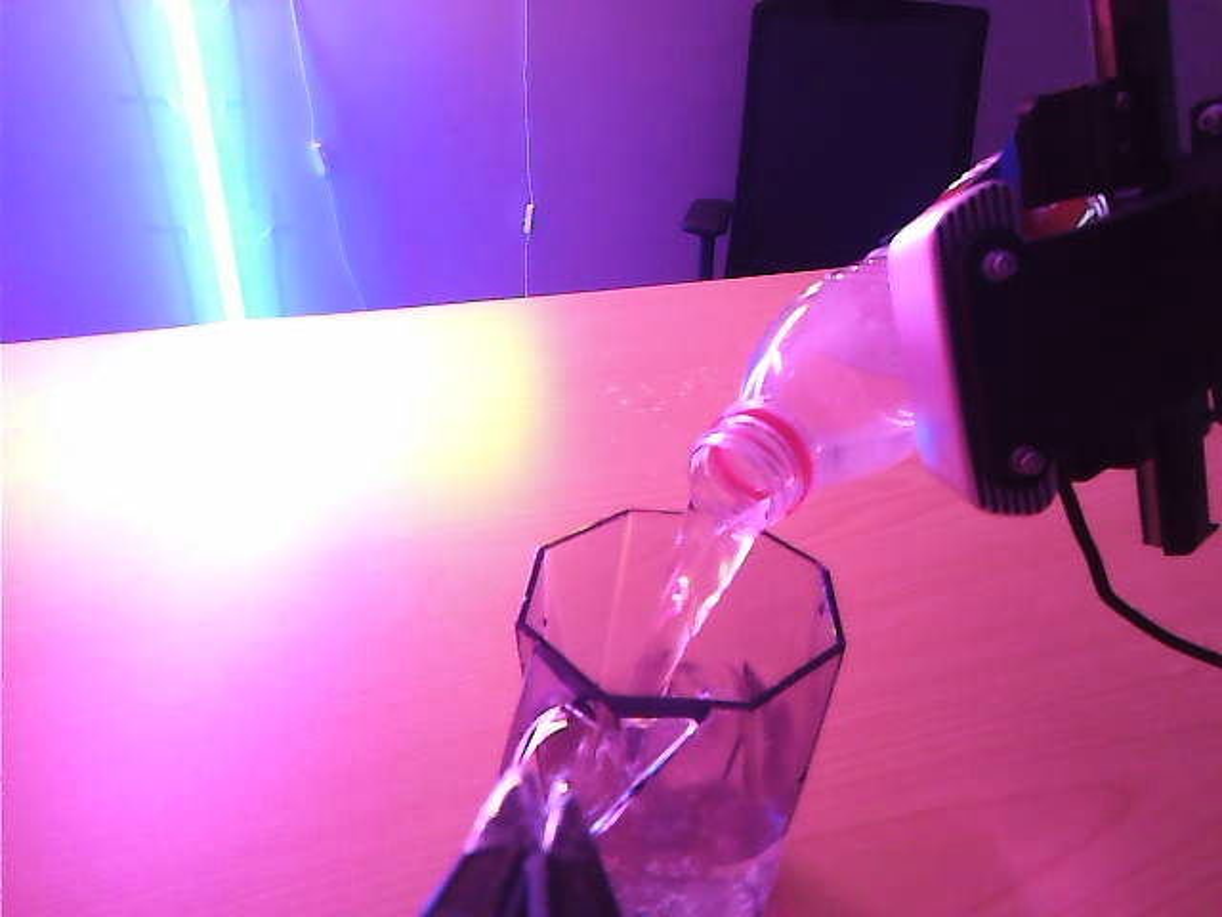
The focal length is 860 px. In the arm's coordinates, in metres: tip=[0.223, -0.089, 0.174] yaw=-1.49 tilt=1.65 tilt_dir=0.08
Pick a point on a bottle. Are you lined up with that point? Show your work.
Bottle: pixel (821, 419)
Spot straight below the gripper: below the image
Offset right in the image ≈ 0.063 m
Offset up in the image ≈ 0.152 m
Image right, in the arm's axes = (cos(yaw), sin(yaw)) = (cos(-1.49), sin(-1.49)) = (0.081, -0.997)
Image up, in the arm's axes = (-sin(yaw), cos(yaw)) = (0.997, 0.081)
Move = offset right · image right + offset up · image up = 0.063 · (0.081, -0.997) + 0.152 · (0.997, 0.081) = (0.157, -0.050) m
New position = tip + move = (0.223, -0.089) + (0.157, -0.050) = (0.380, -0.139) m
Distance to move = √(0.157² + (-0.050)²) = 0.165 m
Lined up (within 0.02 m)? 0.165 ≥ 0.02, so no
